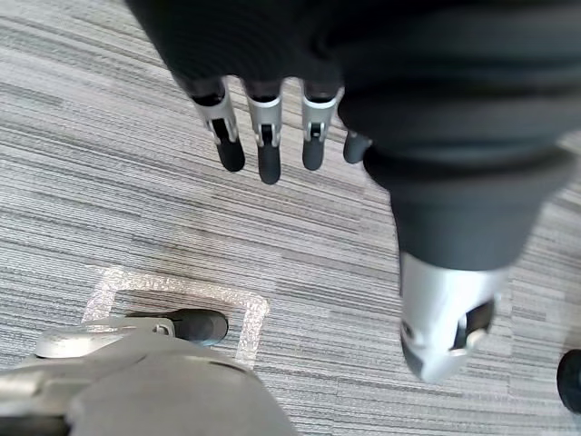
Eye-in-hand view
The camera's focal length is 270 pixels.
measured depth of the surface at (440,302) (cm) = 7.0
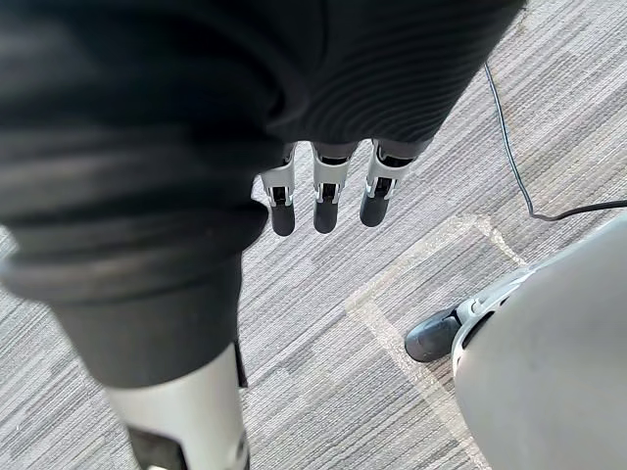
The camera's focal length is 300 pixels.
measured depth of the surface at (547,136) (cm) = 55.1
